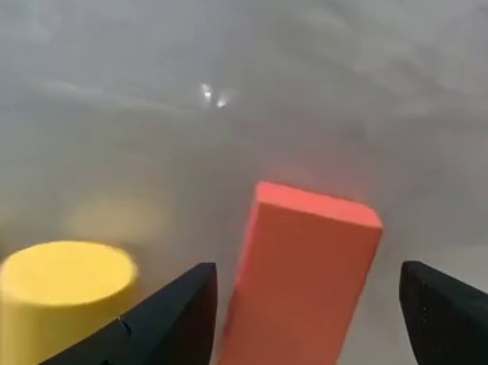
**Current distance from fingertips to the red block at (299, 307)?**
Around 0.008m.

